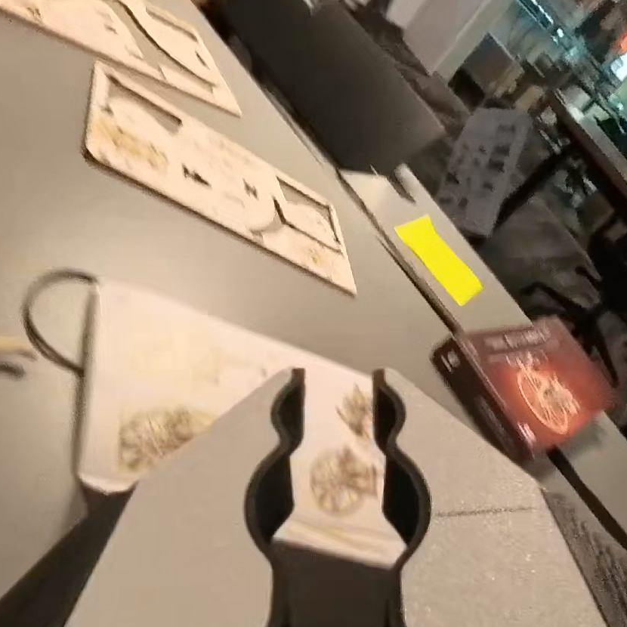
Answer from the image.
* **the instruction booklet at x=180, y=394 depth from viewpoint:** 239 mm.
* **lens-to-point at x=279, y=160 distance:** 450 mm.
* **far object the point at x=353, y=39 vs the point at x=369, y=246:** The point at x=353, y=39.
